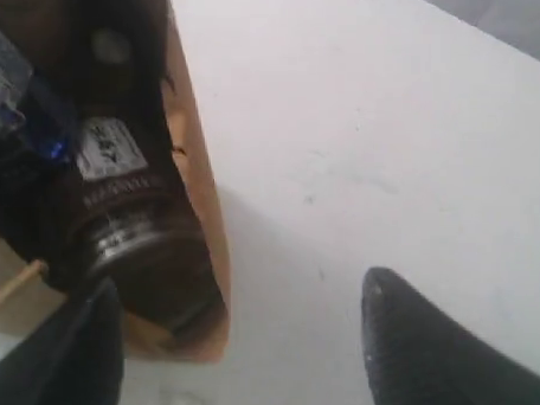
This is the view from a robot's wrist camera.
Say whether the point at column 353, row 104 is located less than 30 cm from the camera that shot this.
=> No.
